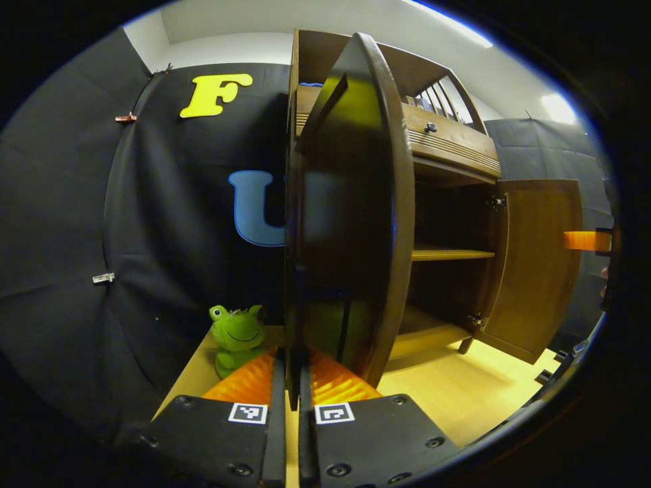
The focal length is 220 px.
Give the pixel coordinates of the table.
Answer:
[468, 387]

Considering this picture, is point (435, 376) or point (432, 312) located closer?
point (435, 376)

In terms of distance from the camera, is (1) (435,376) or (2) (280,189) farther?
(2) (280,189)

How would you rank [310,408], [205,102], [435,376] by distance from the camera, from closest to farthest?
[310,408] → [435,376] → [205,102]

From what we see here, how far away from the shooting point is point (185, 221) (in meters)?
0.642

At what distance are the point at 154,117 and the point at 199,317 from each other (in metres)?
0.965

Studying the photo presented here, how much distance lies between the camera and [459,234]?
0.615 metres

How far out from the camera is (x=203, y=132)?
0.608 m

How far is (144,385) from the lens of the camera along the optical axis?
51.2 centimetres

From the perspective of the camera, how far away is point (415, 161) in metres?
0.379

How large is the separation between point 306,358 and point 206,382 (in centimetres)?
47.1

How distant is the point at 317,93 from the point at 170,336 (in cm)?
107.6

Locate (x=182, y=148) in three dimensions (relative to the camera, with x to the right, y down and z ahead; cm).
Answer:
(-50.1, -40.9, 59.1)

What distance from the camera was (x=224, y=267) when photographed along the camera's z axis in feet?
2.364

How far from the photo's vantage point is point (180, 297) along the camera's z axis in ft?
2.223

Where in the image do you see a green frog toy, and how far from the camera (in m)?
[238,336], 0.420 m

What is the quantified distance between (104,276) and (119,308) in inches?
6.71

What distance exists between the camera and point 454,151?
390mm

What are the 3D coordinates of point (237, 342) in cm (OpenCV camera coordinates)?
(-19.2, 25.8, 41.8)
